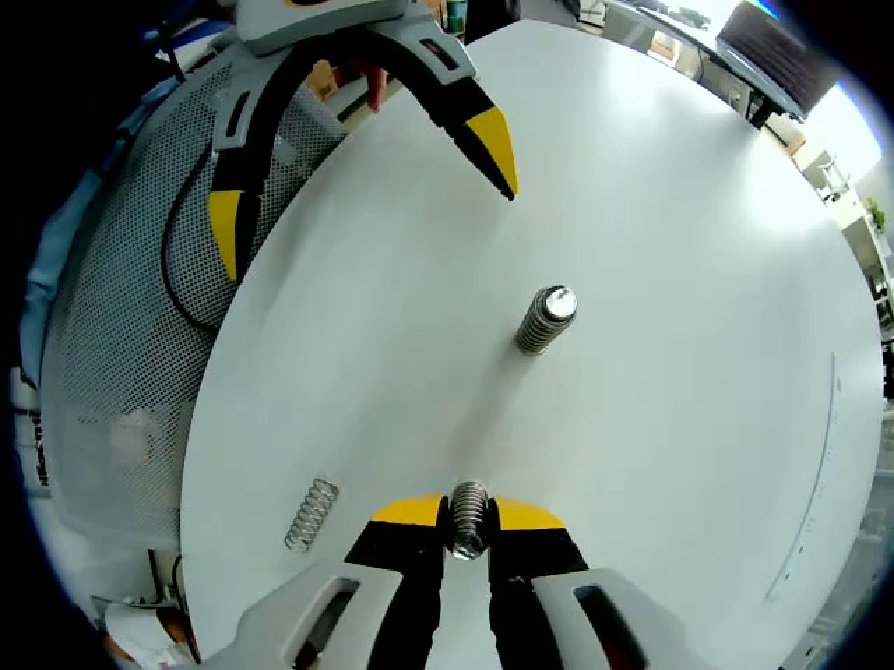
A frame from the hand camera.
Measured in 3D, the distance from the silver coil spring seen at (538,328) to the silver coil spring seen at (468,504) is 72 mm.
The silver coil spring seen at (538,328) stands 56 mm high.
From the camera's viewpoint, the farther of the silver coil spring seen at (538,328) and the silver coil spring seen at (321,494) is the silver coil spring seen at (321,494).
